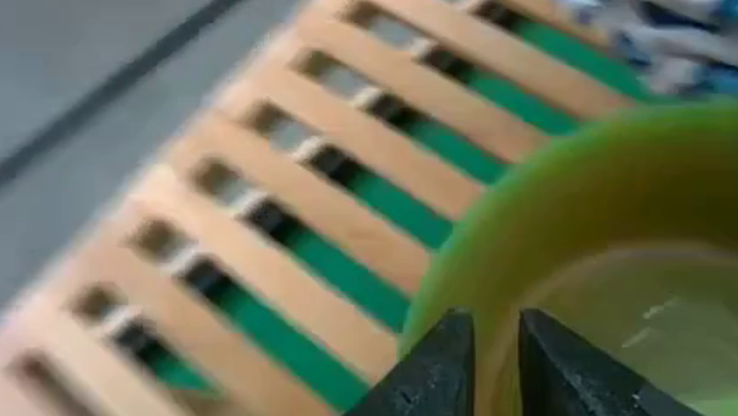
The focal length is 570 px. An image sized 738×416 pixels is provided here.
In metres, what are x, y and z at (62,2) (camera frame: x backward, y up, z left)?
(-1.622, 0.534, 0.791)

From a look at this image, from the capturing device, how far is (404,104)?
0.205 meters

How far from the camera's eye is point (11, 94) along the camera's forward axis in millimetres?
1521

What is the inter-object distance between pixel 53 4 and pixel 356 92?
1703 millimetres

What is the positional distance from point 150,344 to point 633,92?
181 millimetres

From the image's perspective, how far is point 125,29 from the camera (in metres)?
1.542

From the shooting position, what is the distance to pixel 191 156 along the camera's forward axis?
0.683 ft

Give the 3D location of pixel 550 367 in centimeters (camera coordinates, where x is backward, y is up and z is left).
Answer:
(-7.8, -2.3, -2.6)

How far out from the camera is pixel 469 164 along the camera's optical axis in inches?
7.61

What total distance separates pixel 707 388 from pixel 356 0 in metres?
0.175

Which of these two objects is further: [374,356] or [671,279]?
[374,356]

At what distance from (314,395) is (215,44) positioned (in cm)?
141.2

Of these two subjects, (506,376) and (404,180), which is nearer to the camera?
(506,376)

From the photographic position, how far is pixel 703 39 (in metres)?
0.120

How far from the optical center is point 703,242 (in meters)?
0.148

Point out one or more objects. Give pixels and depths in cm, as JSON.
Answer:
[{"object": "yellow-green bowl", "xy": [721, 281], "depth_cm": 14.6}]

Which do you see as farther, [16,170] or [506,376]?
[16,170]

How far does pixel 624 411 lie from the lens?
0.062 m
